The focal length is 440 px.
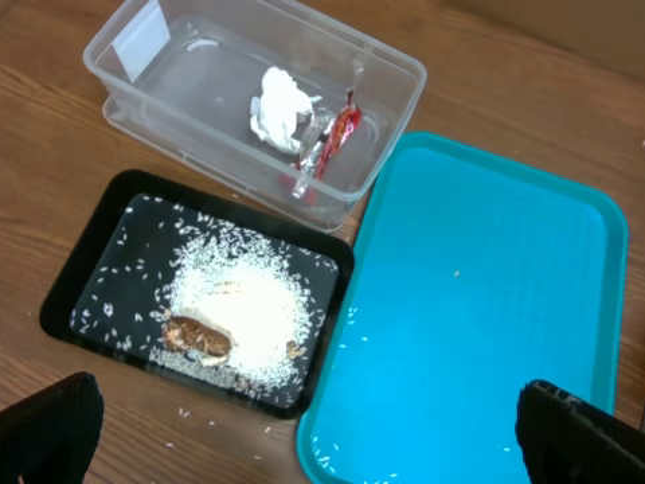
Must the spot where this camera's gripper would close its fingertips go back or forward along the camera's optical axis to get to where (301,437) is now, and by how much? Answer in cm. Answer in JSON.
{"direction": "forward", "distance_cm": 31.9}

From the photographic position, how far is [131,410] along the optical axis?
0.410m

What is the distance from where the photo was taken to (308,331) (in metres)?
0.451

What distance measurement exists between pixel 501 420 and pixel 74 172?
1.738ft

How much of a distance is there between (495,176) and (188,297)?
0.388 meters

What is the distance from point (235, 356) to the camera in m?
0.434

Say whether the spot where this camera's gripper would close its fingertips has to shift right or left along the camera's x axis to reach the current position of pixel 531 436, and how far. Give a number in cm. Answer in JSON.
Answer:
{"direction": "right", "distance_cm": 4.7}

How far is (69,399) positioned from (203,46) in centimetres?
55.3

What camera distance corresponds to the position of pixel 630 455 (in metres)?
0.065

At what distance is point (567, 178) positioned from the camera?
0.556 m

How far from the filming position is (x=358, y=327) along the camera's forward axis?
46.1 centimetres

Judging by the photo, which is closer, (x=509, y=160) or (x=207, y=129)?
(x=207, y=129)

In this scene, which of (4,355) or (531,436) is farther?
(4,355)

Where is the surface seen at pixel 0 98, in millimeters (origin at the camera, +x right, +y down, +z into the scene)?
(-379, -169, 500)

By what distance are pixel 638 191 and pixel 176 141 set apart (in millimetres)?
575

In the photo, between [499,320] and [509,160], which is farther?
[509,160]

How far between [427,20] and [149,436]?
0.620m

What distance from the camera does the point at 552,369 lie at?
472 mm

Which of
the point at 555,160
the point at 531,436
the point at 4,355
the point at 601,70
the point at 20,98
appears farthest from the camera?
the point at 601,70

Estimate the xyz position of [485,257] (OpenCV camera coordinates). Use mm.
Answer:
(187, 18, 505)

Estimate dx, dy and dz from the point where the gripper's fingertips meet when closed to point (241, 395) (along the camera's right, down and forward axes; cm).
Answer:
(-7.6, 11.6, 32.9)

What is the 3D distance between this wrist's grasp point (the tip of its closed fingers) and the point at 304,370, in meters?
0.356

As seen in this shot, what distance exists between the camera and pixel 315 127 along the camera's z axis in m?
0.529

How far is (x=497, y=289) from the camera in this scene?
49.4 centimetres

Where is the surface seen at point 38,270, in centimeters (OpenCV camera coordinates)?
(-29.4, 3.0, 44.1)

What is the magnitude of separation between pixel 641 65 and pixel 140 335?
72.6cm

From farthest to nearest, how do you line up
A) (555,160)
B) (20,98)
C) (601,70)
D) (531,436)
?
(601,70) → (555,160) → (20,98) → (531,436)
